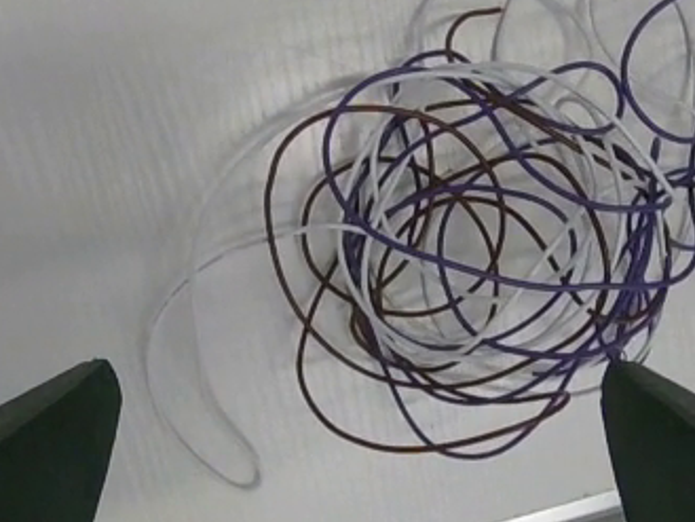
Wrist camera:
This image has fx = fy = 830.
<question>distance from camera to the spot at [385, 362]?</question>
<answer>27.9 cm.</answer>
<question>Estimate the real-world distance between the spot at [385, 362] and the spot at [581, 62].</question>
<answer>12.1 cm.</answer>
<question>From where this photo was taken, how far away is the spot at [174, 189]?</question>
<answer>26.1 cm.</answer>
